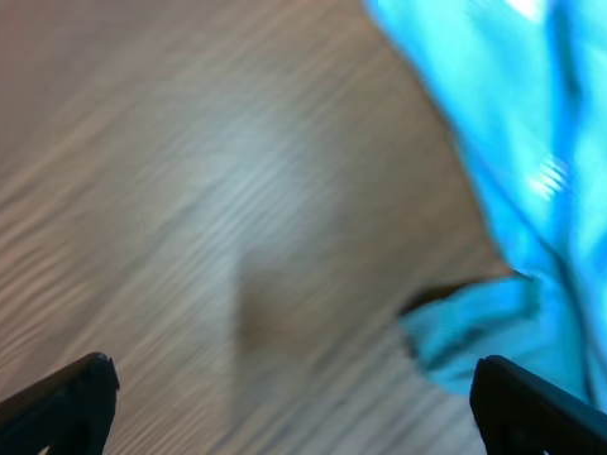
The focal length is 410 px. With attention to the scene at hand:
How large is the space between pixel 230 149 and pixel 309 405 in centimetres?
12.4

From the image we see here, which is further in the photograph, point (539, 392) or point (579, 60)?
point (579, 60)

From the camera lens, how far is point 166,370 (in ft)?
0.635

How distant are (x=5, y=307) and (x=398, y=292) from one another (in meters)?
0.189

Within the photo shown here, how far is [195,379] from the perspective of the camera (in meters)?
0.193

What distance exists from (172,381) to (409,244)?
128mm

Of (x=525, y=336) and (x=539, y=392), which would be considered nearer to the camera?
(x=539, y=392)

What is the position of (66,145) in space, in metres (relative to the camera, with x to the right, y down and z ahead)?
(-0.113, -0.039, 0.192)

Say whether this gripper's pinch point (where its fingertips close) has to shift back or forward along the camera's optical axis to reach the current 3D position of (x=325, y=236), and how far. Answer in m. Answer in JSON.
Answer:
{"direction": "forward", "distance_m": 0.093}

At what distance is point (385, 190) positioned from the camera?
186 mm

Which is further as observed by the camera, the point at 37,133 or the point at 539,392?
the point at 37,133

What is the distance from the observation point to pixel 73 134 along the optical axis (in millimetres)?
191

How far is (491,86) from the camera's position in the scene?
0.598 ft

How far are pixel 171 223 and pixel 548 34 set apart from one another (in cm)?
18.8

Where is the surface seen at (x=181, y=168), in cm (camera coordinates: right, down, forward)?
(-5.7, -2.7, 19.0)

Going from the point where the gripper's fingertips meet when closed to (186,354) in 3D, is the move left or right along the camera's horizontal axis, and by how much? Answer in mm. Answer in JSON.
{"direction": "left", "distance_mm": 53}

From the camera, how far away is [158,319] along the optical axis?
0.632ft

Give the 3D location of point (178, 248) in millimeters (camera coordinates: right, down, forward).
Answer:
(-58, 10, 191)

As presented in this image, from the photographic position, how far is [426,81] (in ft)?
0.603

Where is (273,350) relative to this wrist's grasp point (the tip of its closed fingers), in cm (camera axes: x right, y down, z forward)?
(-1.1, 2.3, 9.6)

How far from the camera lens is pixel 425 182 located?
0.608ft

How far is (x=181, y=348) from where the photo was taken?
193 mm

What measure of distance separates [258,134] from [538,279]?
141mm

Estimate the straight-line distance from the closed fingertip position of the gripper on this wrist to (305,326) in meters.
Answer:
0.096

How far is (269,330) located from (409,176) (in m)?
0.095
